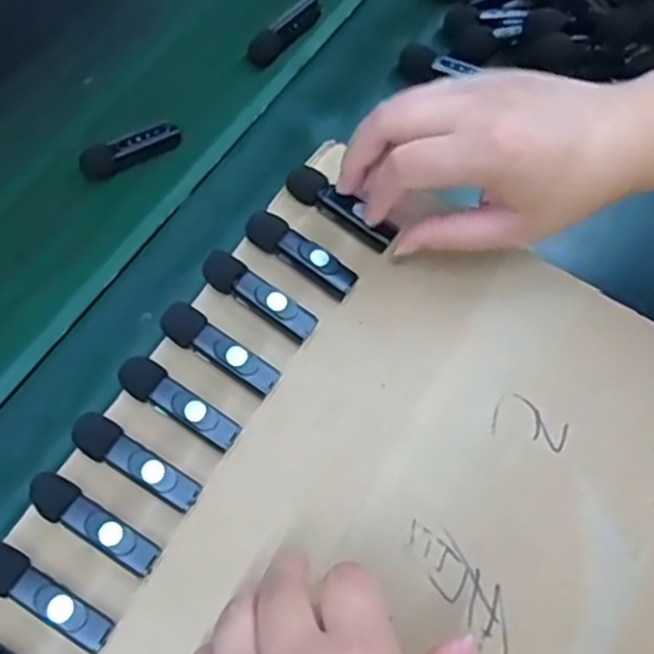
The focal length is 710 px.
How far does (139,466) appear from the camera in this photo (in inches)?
12.21

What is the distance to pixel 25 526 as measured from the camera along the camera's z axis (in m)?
0.295

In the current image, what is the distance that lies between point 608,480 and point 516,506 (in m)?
0.047

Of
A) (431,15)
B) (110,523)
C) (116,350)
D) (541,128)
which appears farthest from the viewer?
(431,15)

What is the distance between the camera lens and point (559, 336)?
1.269 ft

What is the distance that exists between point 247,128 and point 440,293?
0.175m

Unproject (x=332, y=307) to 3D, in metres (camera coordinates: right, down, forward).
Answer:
(0.002, -0.010, 0.374)

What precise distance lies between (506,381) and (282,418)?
11.6 centimetres

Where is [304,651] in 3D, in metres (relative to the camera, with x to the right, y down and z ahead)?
(-0.007, 0.102, 0.222)

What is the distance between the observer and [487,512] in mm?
340

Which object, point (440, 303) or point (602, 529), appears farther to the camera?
point (440, 303)

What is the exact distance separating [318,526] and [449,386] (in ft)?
0.321

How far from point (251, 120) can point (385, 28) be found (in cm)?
12.4

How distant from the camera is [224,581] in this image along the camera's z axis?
30.9 cm

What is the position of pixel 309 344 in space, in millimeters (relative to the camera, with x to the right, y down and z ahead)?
(-10, 9, 363)

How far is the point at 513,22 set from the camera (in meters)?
0.488

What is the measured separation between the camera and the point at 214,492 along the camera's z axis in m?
0.324

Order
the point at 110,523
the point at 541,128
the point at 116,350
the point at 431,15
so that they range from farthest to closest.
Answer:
the point at 431,15, the point at 116,350, the point at 541,128, the point at 110,523

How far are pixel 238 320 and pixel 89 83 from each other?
0.698ft

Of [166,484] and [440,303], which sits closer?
[166,484]

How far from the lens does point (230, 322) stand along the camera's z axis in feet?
1.202

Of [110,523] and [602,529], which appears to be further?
[602,529]

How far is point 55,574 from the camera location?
0.963 ft
